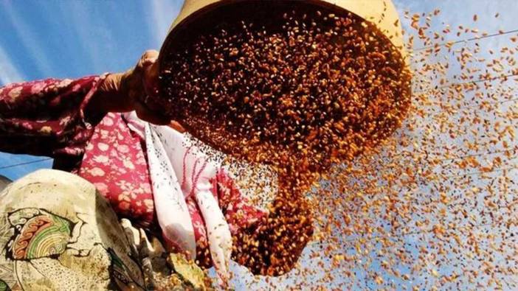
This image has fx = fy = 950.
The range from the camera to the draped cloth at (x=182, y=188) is 9 feet.
